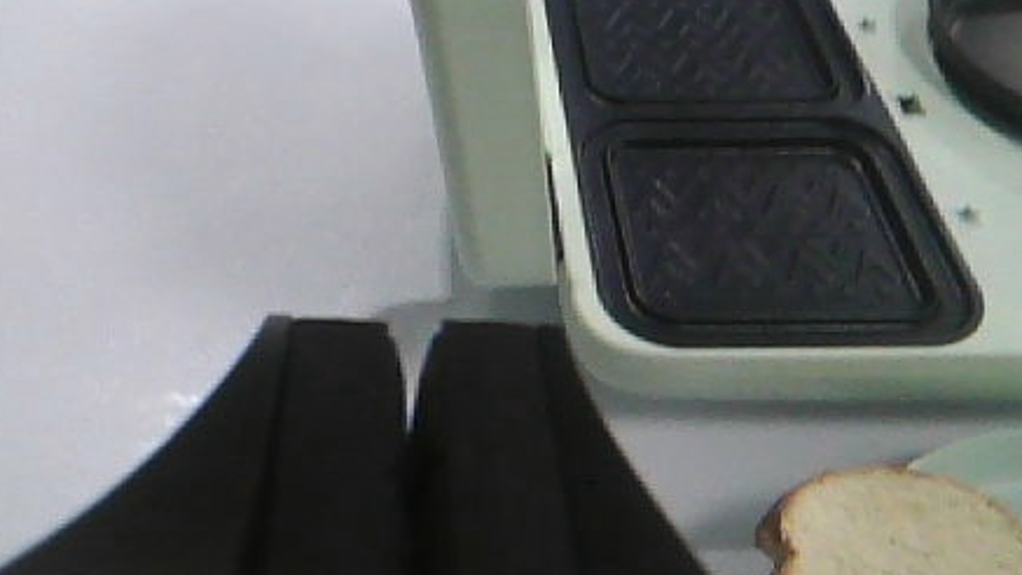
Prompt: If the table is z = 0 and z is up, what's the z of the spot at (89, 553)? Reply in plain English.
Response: Its height is 311 millimetres.

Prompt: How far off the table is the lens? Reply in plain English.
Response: The camera is at 382 millimetres.

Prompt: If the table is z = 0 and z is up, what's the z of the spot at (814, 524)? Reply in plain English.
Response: It's 40 millimetres up.

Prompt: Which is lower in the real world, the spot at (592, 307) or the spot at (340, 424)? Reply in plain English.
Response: The spot at (592, 307) is lower.

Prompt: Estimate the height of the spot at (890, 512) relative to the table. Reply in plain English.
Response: Its height is 36 millimetres.

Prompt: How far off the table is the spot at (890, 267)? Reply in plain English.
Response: It's 56 millimetres up.

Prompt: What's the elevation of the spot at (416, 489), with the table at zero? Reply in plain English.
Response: It's 299 millimetres up.

